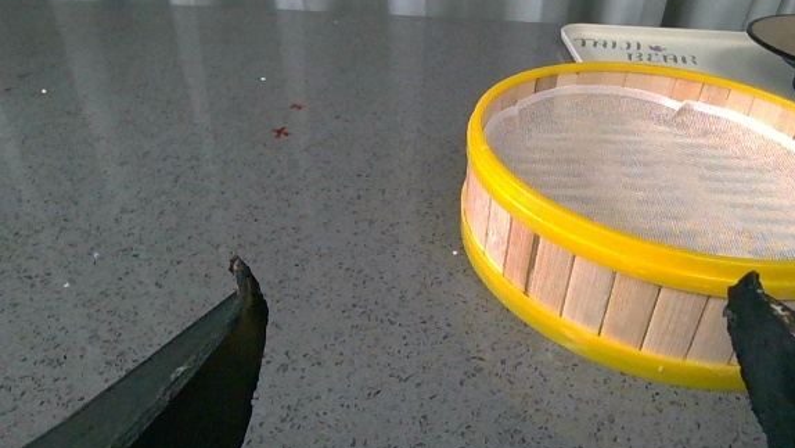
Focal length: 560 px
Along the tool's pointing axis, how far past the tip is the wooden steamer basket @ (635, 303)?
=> 9.0 centimetres
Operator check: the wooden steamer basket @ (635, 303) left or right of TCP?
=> Right
